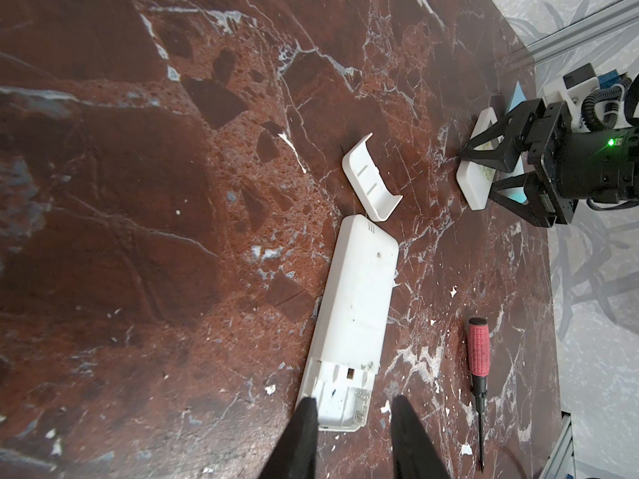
### does the gripper need to shift left to line up with the screwdriver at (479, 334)
(yes/no)
no

### How far away along the pointing direction is the screwdriver from the gripper fingertips, in cm? Roughly is fine.
around 18cm

